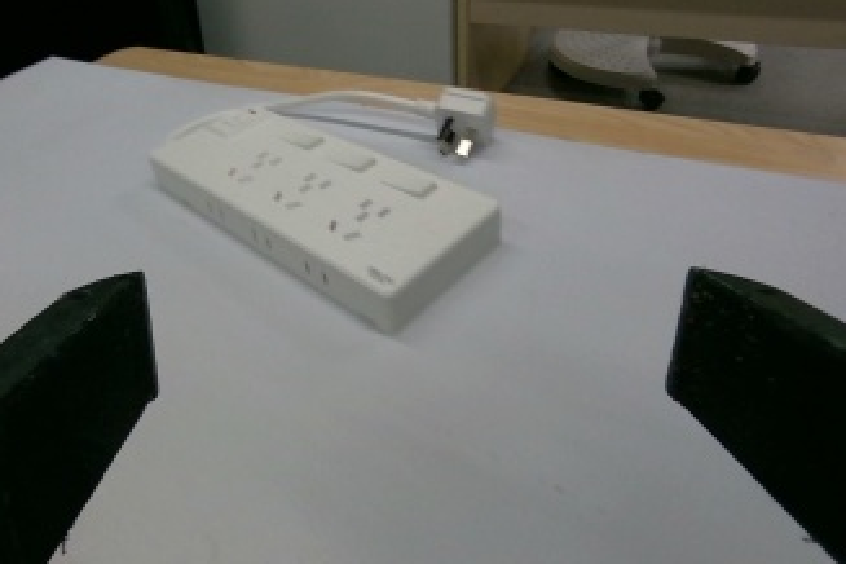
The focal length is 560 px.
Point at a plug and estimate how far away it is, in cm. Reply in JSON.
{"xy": [466, 107], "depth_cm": 34.9}
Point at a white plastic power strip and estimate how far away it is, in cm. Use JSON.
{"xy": [376, 228], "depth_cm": 27.6}
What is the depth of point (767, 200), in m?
0.299
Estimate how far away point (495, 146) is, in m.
0.373
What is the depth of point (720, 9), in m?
1.207
